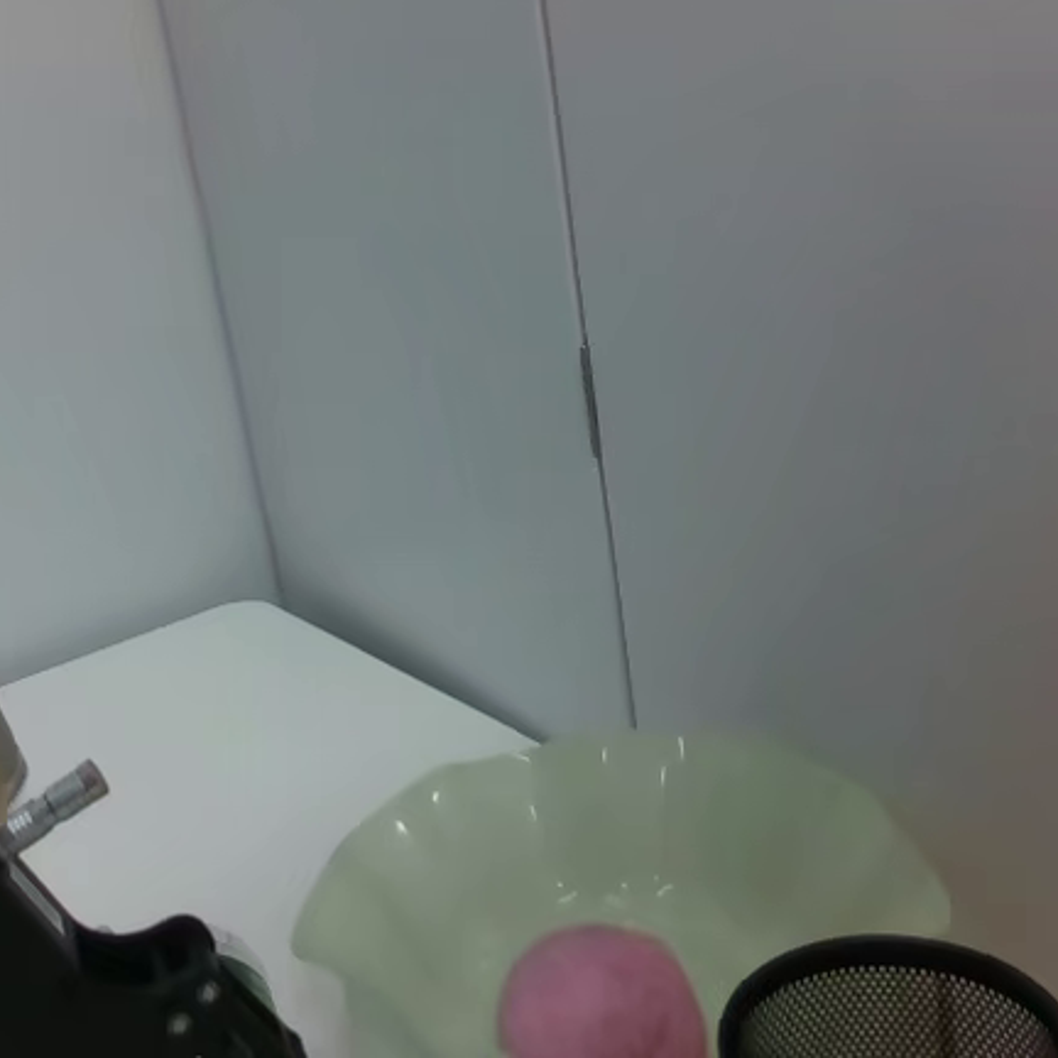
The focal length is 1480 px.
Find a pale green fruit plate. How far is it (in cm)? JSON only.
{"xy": [728, 848], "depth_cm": 57.6}
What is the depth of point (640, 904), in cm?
58.5
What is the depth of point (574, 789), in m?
0.601
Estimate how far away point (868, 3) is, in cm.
43.7
